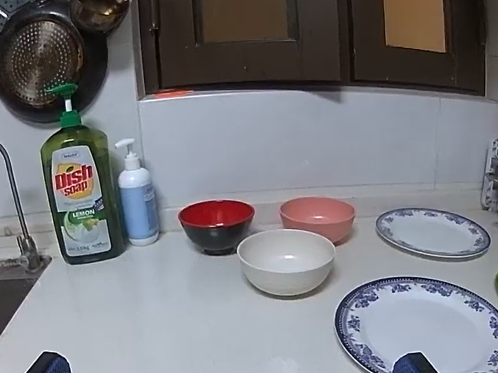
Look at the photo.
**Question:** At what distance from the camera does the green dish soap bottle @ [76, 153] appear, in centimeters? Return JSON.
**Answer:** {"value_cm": 51.6}

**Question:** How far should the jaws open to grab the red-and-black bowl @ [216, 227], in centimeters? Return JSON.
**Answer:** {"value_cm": 9.5}

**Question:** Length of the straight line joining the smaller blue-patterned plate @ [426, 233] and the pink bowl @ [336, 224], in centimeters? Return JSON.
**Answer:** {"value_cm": 19.6}

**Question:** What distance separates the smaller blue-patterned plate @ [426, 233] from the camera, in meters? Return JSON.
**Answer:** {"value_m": 0.620}

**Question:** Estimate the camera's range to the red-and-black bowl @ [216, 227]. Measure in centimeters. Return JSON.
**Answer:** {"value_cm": 53.8}

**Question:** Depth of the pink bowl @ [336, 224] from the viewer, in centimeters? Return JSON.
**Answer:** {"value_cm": 56.2}

